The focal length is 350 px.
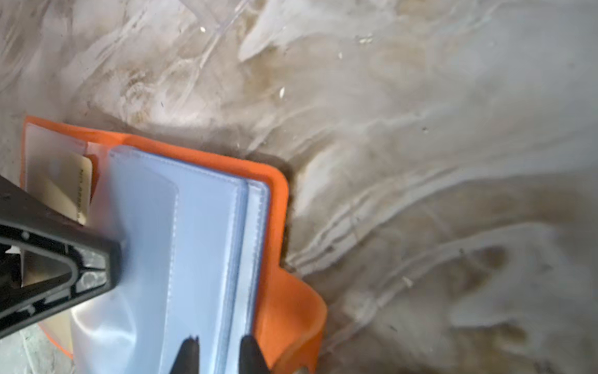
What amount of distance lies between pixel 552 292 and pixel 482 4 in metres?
0.064

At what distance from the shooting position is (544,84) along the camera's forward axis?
0.298 ft

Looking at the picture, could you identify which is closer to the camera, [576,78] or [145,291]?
[576,78]

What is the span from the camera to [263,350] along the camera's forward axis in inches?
4.60

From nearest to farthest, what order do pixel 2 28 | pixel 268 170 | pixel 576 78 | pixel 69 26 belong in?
pixel 576 78 → pixel 268 170 → pixel 69 26 → pixel 2 28

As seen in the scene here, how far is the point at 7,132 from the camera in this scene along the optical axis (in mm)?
177

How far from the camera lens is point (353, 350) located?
0.112m

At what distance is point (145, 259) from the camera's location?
12.5 cm

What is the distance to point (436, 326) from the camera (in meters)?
0.104

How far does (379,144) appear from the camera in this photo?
10.4 cm

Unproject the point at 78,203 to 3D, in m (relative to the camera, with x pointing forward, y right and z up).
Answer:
(0.141, -0.100, -0.008)

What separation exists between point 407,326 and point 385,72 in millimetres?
65

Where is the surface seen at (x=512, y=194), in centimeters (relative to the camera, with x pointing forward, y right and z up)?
(9.5, 4.7, -0.1)

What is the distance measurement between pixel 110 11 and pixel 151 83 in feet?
0.138

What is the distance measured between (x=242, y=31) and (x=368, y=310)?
91 millimetres

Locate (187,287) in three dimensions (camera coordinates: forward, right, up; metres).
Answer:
(0.120, -0.040, -0.033)

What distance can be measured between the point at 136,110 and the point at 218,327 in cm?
8.7

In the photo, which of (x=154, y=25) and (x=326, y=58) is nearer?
(x=326, y=58)

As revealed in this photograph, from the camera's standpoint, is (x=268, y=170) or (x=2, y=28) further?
(x=2, y=28)

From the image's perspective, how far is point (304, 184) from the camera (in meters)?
0.113

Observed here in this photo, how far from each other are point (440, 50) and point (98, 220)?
0.133m

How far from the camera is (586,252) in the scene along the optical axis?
0.301ft

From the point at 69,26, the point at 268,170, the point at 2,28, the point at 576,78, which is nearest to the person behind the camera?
the point at 576,78
